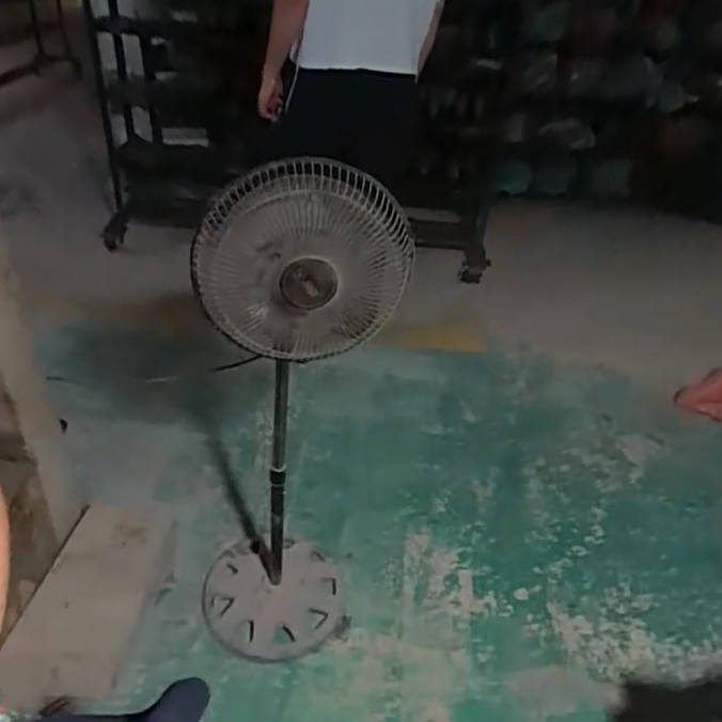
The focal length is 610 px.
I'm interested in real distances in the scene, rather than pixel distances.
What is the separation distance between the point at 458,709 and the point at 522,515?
536mm

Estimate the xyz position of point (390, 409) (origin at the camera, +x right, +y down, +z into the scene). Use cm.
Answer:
(8.9, 14.8, 184.9)

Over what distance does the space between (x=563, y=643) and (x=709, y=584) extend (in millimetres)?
425

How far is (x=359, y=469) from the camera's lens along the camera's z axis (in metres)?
1.651

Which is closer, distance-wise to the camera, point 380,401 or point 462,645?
point 462,645

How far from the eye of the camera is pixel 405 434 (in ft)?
5.836

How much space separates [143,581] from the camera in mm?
1227

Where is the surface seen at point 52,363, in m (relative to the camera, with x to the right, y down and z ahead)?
(-0.941, 0.008, 1.858)

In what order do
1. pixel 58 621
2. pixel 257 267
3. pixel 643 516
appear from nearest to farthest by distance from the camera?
pixel 257 267 < pixel 58 621 < pixel 643 516

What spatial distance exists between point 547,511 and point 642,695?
486 millimetres

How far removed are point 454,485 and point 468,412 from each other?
305mm

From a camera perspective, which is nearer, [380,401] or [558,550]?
[558,550]

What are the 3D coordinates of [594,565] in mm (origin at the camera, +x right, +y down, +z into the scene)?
(564, 494, 1470)

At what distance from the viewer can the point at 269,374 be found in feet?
6.993

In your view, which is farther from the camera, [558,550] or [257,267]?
[558,550]

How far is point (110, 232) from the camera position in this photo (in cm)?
240.5

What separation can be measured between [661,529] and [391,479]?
0.701m

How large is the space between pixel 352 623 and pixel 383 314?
0.789 m

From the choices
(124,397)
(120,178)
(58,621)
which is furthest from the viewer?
(120,178)

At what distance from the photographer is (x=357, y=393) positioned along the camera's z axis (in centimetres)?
191.1

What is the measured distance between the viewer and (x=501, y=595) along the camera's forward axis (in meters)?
1.373

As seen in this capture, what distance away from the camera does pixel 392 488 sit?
5.249 ft

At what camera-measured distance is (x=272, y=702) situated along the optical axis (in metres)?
1.148
